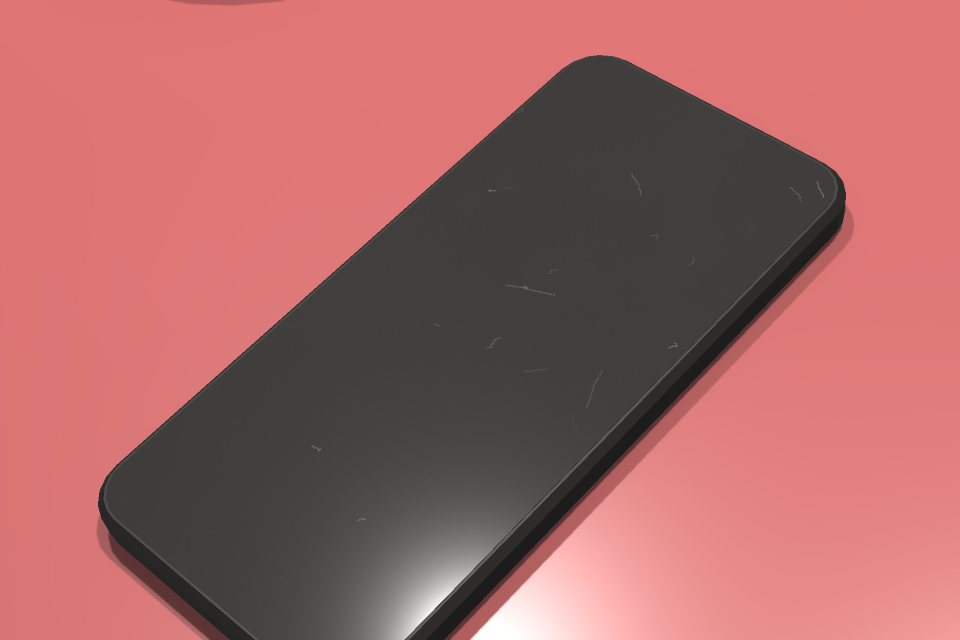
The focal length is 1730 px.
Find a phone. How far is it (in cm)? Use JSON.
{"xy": [472, 365], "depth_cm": 31.7}
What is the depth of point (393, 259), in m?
0.336
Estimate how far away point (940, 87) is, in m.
0.355
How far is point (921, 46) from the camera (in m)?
0.363
